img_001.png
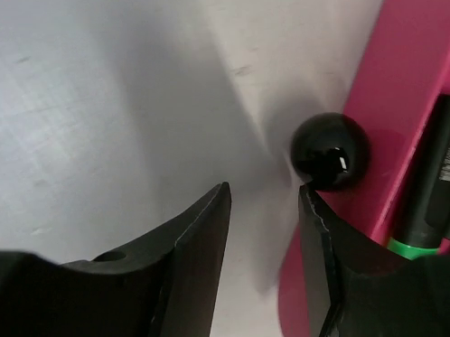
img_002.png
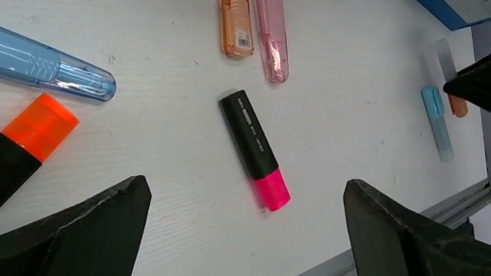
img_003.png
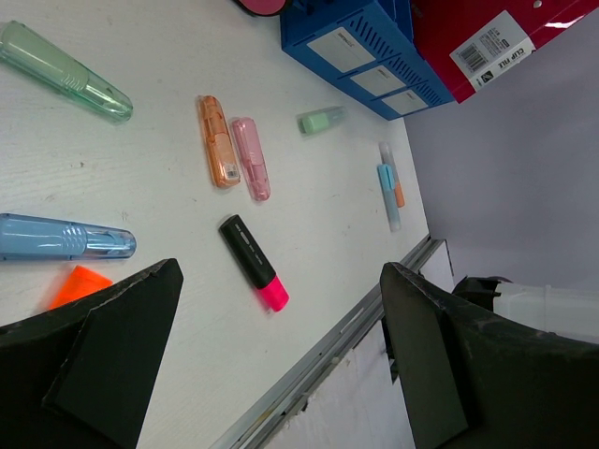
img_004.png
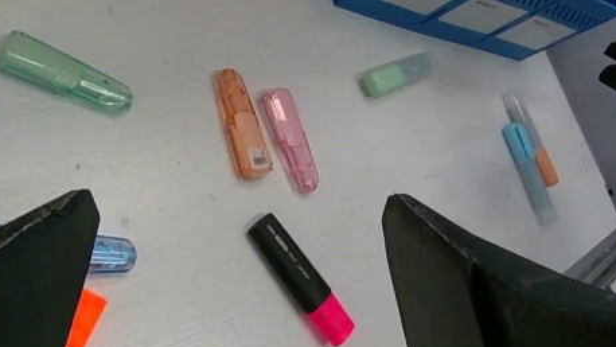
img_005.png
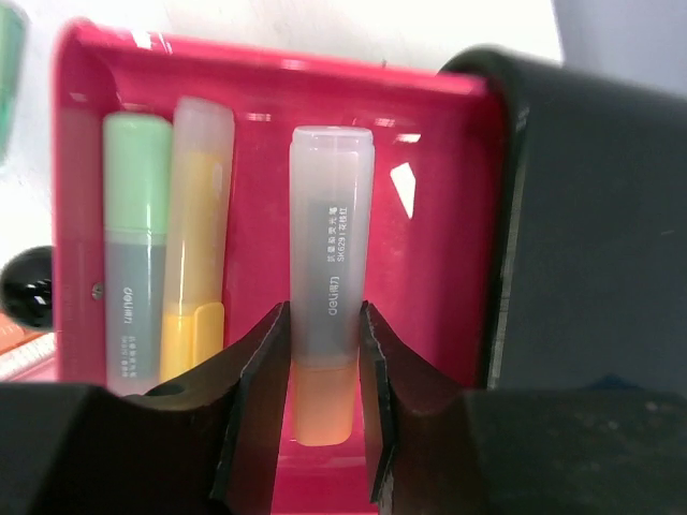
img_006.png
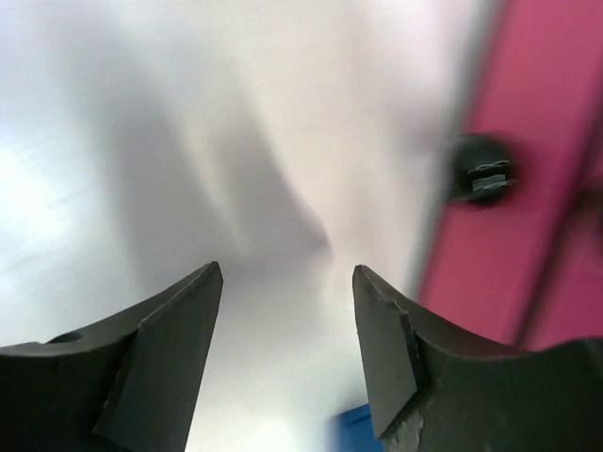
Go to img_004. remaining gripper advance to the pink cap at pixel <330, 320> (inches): 2.3
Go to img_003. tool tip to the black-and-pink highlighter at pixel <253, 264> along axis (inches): 4.5
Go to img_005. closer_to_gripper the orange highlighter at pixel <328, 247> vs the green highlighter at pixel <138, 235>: orange highlighter
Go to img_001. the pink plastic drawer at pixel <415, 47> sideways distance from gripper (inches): 2.0 to the right
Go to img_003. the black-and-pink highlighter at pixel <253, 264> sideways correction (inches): 1.3 to the left
